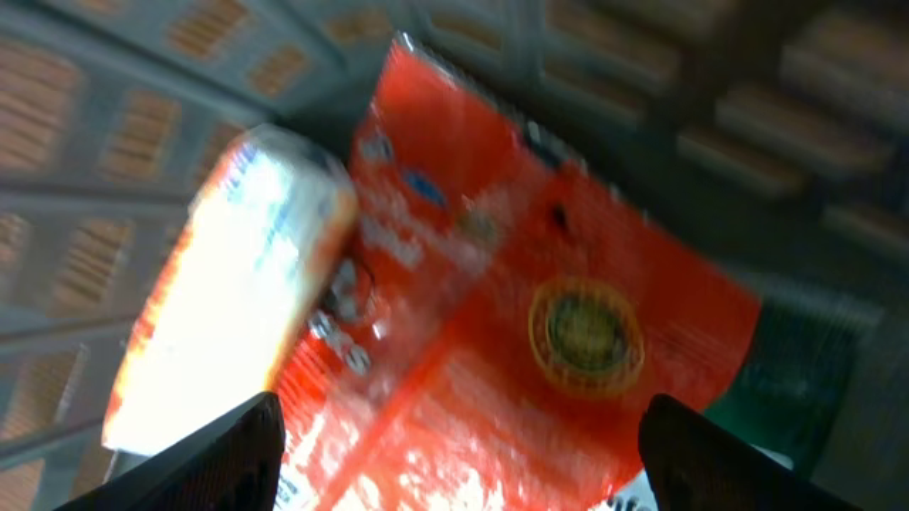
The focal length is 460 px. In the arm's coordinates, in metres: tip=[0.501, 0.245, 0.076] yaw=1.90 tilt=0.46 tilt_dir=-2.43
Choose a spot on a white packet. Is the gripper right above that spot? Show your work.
White packet: pixel (227, 297)
Spot straight below the gripper: (465, 396)
Error right in the image ≈ -0.048 m
Error up in the image ≈ 0.025 m
Image right, in the arm's axes = (cos(yaw), sin(yaw)) = (cos(1.90), sin(1.90)) = (-0.323, 0.946)
Image up, in the arm's axes = (-sin(yaw), cos(yaw)) = (-0.946, -0.323)
Move = error right × image right + error up × image up = -0.048 × (-0.323, 0.946) + 0.025 × (-0.946, -0.323) = (-0.008, -0.053) m
Goal = tip + move = (0.501, 0.245) + (-0.008, -0.053) = (0.493, 0.192) m
Distance to move = √((-0.008)² + (-0.053)²) = 0.054 m
Lined up (within 0.02 m)? 0.054 ≥ 0.02, so no
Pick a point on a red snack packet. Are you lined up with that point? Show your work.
Red snack packet: pixel (540, 312)
Spot straight below the gripper: (465, 396)
Error right in the image ≈ 0.017 m
Error up in the image ≈ 0.019 m
Image right, in the arm's axes = (cos(yaw), sin(yaw)) = (cos(1.90), sin(1.90)) = (-0.323, 0.946)
Image up, in the arm's axes = (-sin(yaw), cos(yaw)) = (-0.946, -0.323)
Move = error right × image right + error up × image up = 0.017 × (-0.323, 0.946) + 0.019 × (-0.946, -0.323) = (-0.023, 0.010) m
Goal = tip + move = (0.501, 0.245) + (-0.023, 0.010) = (0.478, 0.255) m
Distance to move = √((-0.023)² + 0.010²) = 0.025 m
Lined up (within 0.02 m)? 0.025 ≥ 0.02, so no
